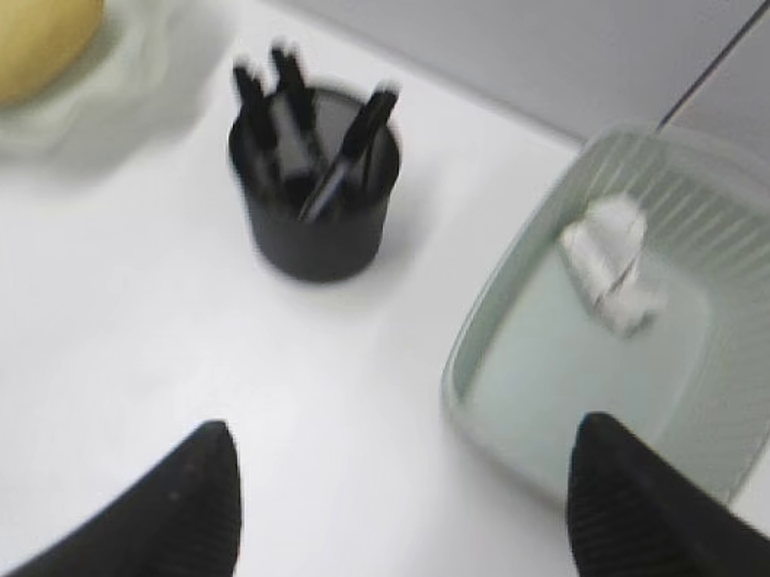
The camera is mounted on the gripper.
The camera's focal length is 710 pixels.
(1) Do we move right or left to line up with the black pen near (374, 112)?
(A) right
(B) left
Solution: (B) left
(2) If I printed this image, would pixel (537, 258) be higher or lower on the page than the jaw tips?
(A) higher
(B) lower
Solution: (A) higher
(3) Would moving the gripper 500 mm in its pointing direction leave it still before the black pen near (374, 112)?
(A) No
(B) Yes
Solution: (A) No
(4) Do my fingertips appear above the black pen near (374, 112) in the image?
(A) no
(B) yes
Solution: (A) no
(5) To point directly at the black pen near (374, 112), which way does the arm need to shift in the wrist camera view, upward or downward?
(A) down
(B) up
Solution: (B) up
